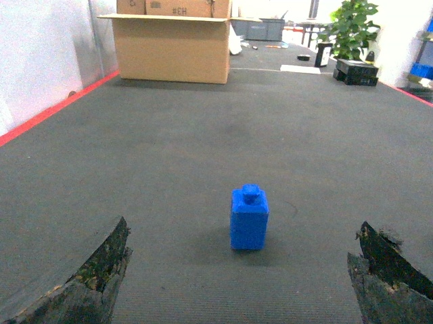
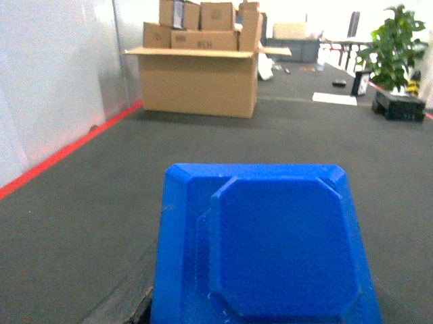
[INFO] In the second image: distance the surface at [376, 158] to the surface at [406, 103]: 45.2 cm
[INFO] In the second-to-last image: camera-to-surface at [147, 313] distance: 29.9 cm
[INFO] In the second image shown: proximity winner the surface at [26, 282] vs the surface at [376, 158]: the surface at [26, 282]
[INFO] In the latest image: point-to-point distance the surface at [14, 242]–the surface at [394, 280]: 63.2 cm
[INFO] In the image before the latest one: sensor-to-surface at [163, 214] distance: 43.4 cm
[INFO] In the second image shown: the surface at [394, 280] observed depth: 41.6 cm
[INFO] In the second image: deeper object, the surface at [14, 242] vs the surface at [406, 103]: the surface at [406, 103]
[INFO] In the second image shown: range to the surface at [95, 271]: 42.1 cm
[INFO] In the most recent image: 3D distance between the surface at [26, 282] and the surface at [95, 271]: 9.4 cm
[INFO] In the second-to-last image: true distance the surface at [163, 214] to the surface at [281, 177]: 23.9 cm
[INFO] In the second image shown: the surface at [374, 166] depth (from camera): 75.6 cm
